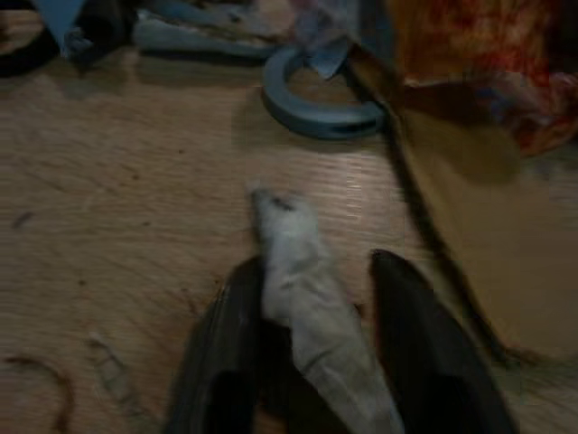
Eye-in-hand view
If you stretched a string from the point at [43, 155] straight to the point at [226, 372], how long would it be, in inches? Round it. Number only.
5

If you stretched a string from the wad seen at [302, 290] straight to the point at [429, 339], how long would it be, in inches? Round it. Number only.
1

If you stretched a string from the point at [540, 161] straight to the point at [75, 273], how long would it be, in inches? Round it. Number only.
7

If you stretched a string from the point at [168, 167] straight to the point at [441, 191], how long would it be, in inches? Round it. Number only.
4

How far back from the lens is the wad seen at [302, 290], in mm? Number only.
85

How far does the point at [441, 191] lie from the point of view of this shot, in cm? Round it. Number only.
13

